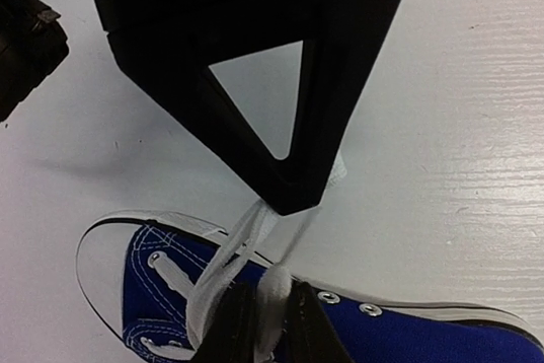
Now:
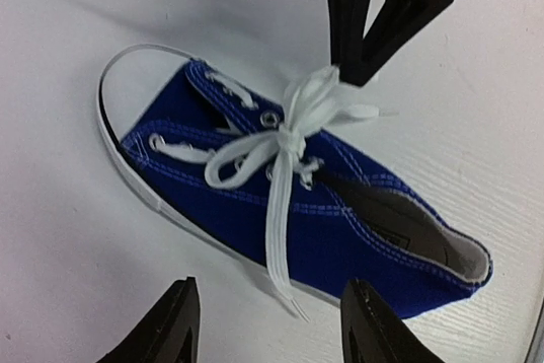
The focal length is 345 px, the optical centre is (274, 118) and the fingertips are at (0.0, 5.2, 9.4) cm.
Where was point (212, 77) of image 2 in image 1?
[155, 265]
